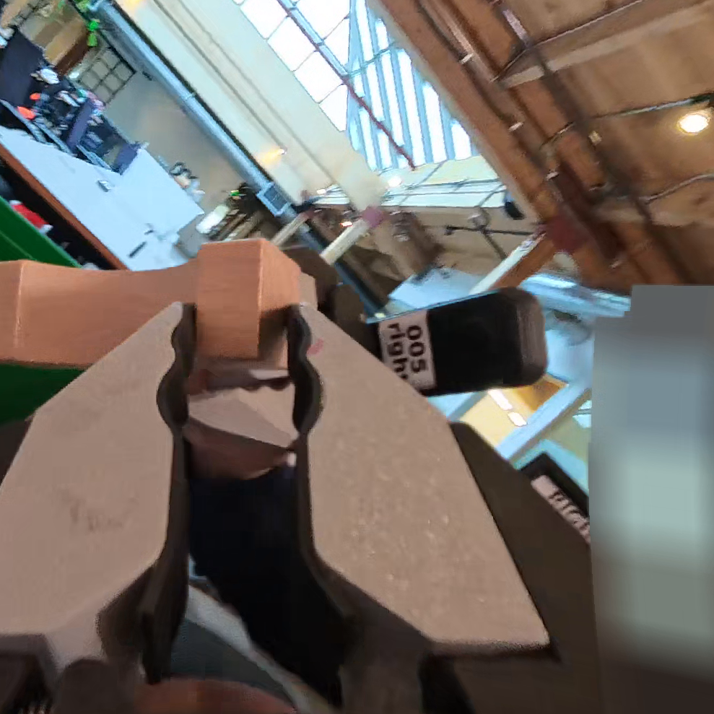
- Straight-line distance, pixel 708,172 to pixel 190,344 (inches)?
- roughly 183.5 inches
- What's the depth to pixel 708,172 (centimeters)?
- roughly 412.9 centimeters
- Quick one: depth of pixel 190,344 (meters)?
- roughly 0.124 meters
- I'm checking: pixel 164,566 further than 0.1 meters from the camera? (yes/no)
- no
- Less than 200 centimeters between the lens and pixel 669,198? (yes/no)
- no
